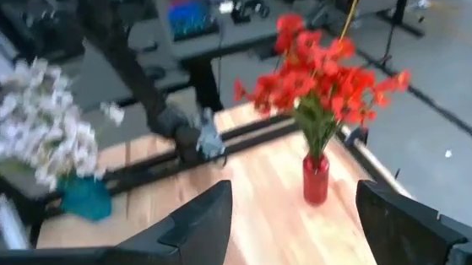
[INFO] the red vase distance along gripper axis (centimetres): 37.4
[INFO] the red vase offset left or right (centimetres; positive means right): +6.6
